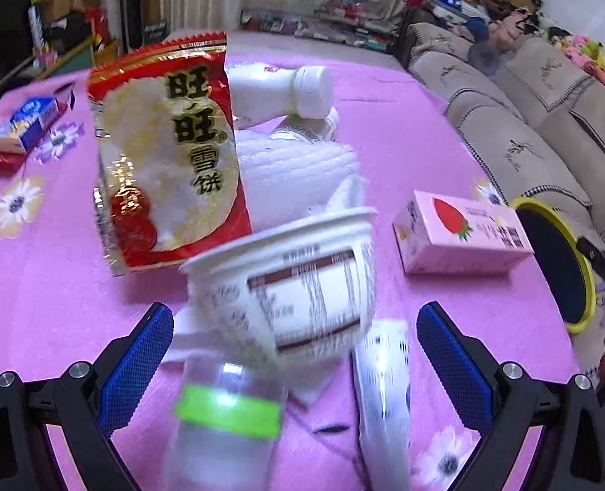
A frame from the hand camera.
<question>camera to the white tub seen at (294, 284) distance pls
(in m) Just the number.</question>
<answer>0.100</answer>
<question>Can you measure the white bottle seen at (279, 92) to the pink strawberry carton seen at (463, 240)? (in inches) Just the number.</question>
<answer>6.7</answer>
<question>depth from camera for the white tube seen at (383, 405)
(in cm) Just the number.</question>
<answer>14.0</answer>
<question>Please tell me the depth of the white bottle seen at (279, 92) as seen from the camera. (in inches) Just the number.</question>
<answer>7.7</answer>
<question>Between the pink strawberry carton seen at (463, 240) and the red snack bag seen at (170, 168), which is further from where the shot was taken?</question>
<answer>pink strawberry carton</answer>
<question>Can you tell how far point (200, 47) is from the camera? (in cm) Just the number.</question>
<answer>9.6</answer>
